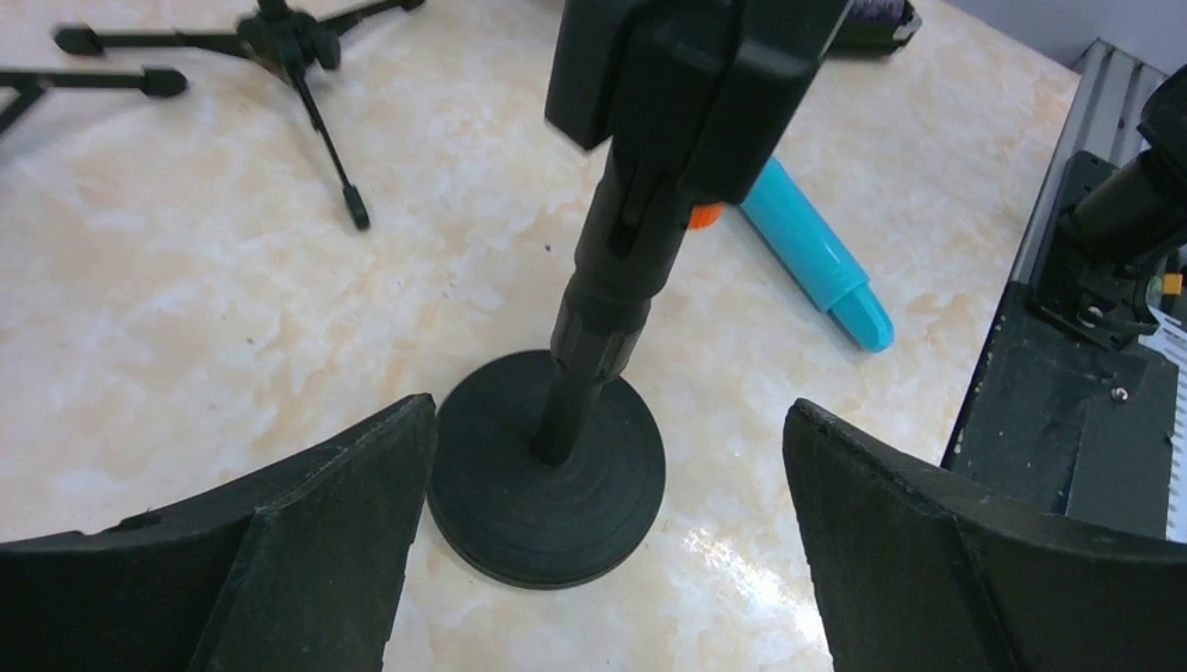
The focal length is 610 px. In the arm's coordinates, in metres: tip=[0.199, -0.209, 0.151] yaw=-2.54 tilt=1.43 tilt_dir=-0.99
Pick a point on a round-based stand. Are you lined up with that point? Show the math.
Round-based stand: at (542, 524)
Spot straight below the gripper: (555, 539)
Gap right in the image: about -0.006 m
Gap up in the image: about 0.005 m
Image right, in the arm's axes = (cos(yaw), sin(yaw)) = (cos(-2.54), sin(-2.54)) = (-0.824, -0.566)
Image up, in the arm's axes = (-sin(yaw), cos(yaw)) = (0.566, -0.824)
Move = gap right * image right + gap up * image up = -0.006 * (-0.824, -0.566) + 0.005 * (0.566, -0.824) = (0.008, -0.001) m
New position = tip + move = (0.199, -0.209) + (0.008, -0.001) = (0.207, -0.210) m
Length of the move = sqrt(0.008^2 + (-0.001)^2) = 0.008 m
Lined up (within 0.02 m)? 0.008 < 0.02, so yes
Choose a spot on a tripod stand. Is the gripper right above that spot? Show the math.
Tripod stand: at (282, 38)
Spot straight below the gripper: (555, 539)
Gap right in the image: about -0.165 m
Gap up in the image: about 0.250 m
Image right, in the arm's axes = (cos(yaw), sin(yaw)) = (cos(-2.54), sin(-2.54)) = (-0.824, -0.566)
Image up, in the arm's axes = (-sin(yaw), cos(yaw)) = (0.566, -0.824)
Move = gap right * image right + gap up * image up = -0.165 * (-0.824, -0.566) + 0.250 * (0.566, -0.824) = (0.277, -0.113) m
New position = tip + move = (0.199, -0.209) + (0.277, -0.113) = (0.476, -0.322) m
Length of the move = sqrt(0.277^2 + (-0.113)^2) = 0.299 m
Lined up (within 0.02 m)? 0.299 >= 0.02, so no
